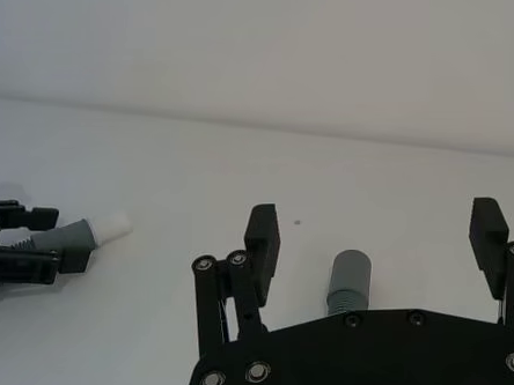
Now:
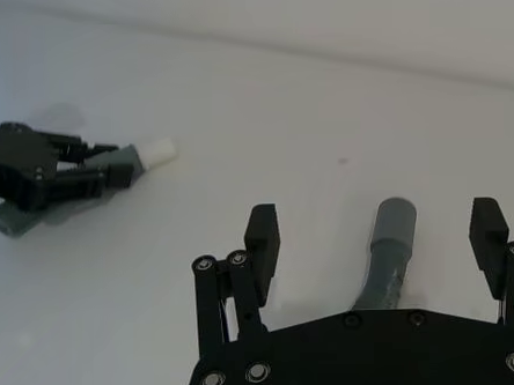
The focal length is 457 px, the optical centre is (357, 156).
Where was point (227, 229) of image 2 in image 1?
[182, 298]
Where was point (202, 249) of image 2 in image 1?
[156, 320]
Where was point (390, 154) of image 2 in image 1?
[342, 214]
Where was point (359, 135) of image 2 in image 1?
[312, 198]
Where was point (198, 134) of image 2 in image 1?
[152, 207]
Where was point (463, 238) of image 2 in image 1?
[415, 289]
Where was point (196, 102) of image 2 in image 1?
[150, 175]
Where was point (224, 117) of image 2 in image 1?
[178, 188]
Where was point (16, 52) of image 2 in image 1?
out of view
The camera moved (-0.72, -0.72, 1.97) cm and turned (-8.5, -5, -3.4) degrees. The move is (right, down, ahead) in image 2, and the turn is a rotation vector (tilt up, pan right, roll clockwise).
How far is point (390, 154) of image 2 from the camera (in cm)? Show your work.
In image 1: (342, 214)
Lens distortion: small
Corrected for the turn = (342, 214) rotated by (8.5, 5, 3.4) degrees = (381, 146)
Parallax in x = 381 - 390 = -9 px, too small to triangulate
Estimated depth ≈ 39.9 cm
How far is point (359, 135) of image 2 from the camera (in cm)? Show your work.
In image 1: (312, 198)
Lens distortion: small
Corrected for the turn = (312, 198) rotated by (8.5, 5, 3.4) degrees = (352, 128)
Parallax in x = 352 - 359 = -7 px, too small to triangulate
Estimated depth ≈ 41.7 cm
